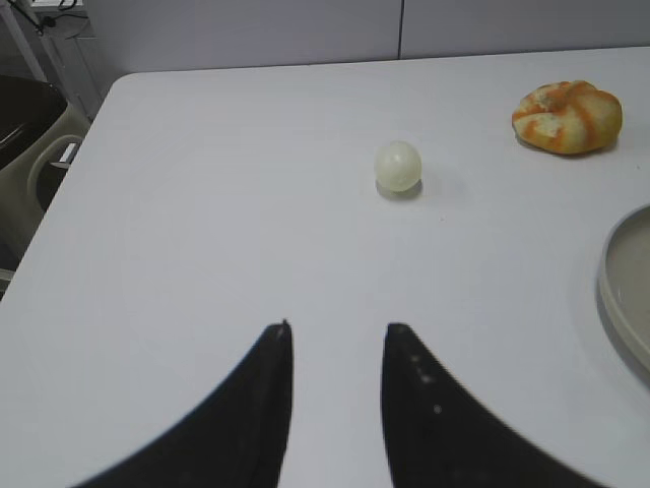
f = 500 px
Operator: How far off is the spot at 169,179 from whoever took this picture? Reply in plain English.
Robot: 19.9 inches or so.
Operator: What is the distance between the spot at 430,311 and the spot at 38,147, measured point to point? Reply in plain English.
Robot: I get 28.5 inches.
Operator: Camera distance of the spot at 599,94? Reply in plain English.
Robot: The camera is 18.9 inches from the spot at 599,94.
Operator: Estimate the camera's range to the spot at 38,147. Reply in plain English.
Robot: 32.1 inches.
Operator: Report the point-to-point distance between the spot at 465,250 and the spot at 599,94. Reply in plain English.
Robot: approx 8.5 inches
